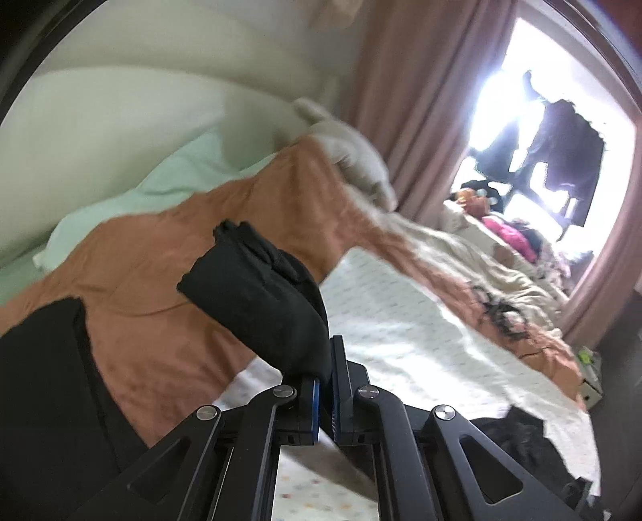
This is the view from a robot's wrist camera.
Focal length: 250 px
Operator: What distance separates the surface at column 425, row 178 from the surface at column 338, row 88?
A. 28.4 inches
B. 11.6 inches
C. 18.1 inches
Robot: A. 28.4 inches
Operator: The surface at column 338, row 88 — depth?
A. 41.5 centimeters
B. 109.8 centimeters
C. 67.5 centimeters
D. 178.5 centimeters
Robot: B. 109.8 centimeters
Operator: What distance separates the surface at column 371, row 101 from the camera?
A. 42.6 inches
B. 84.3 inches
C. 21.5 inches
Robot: A. 42.6 inches
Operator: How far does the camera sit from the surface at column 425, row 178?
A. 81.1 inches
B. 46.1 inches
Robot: B. 46.1 inches
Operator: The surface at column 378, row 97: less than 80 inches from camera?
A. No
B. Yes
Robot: B. Yes
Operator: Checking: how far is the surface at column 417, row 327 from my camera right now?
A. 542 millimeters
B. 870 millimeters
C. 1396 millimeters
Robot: A. 542 millimeters
